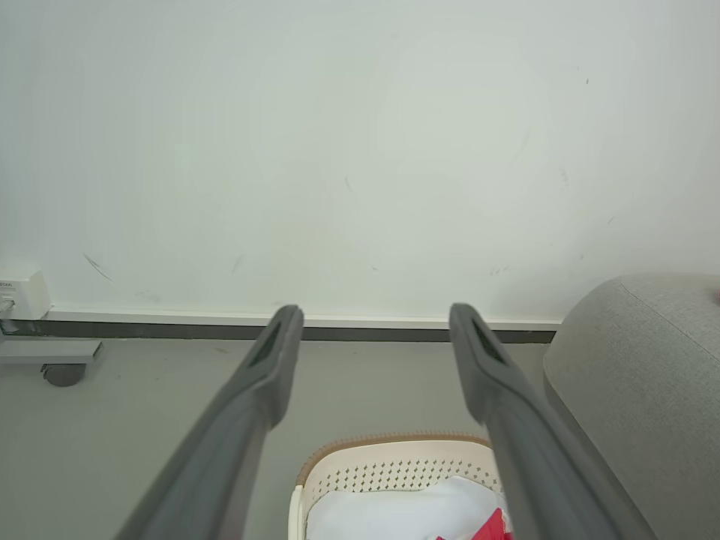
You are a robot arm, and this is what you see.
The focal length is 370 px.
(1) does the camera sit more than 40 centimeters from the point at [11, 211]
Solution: Yes
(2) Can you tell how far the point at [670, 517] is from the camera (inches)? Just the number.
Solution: 16.6
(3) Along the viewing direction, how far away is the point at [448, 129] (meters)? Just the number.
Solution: 0.667
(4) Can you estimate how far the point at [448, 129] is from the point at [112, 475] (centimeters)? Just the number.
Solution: 79.7
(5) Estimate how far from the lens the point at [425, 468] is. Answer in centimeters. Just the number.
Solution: 51.0
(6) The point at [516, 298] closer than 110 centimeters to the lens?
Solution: Yes
